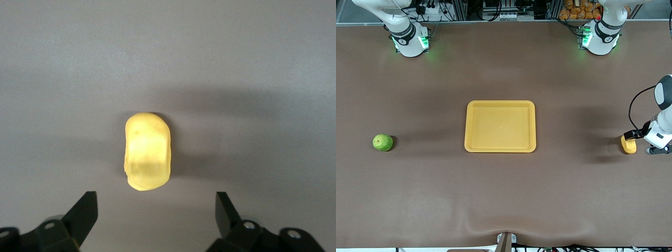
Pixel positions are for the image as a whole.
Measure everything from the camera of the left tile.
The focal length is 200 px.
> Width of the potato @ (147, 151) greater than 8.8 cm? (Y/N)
N.
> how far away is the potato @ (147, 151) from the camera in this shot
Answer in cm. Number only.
20.7
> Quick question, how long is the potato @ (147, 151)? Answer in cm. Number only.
8.3
